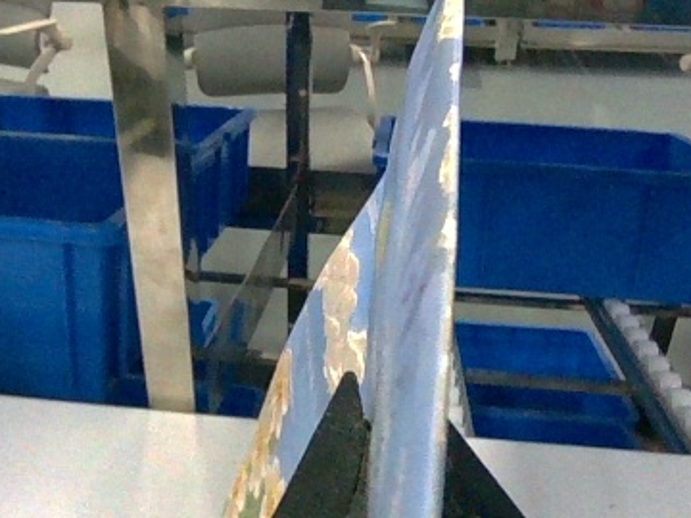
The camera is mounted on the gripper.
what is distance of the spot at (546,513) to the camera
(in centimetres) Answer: The spot at (546,513) sits about 52 cm away.
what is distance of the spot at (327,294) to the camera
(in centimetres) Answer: The spot at (327,294) sits about 15 cm away.
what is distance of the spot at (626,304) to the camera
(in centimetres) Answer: The spot at (626,304) sits about 98 cm away.
